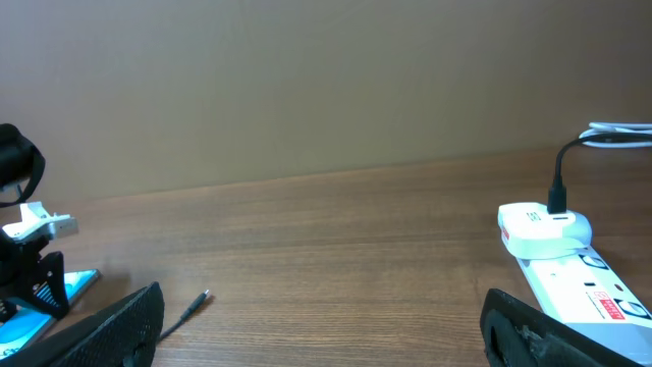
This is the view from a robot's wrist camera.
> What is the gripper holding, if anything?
Nothing
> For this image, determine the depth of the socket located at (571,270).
Roughly 28.4 cm.
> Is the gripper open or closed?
Open
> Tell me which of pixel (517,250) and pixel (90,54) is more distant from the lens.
Pixel (90,54).
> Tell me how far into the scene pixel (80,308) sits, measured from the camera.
Roughly 41.0 cm.
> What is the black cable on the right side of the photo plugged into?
It is plugged into the white adapter on top of the white strip.
